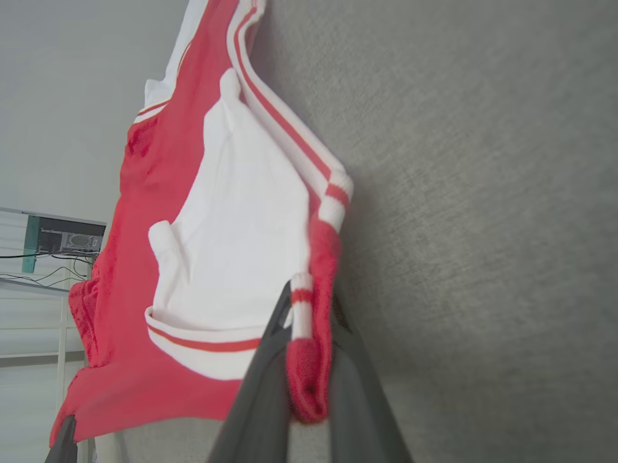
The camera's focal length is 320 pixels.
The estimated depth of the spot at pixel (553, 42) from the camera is 6.7 centimetres.
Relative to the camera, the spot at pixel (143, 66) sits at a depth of 58.7 centimetres.
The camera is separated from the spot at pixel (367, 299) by 10.2 centimetres.
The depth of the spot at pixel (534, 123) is 7.0 centimetres.
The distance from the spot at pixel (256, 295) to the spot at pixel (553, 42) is 11.3 centimetres.
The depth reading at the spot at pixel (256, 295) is 12.1 centimetres.
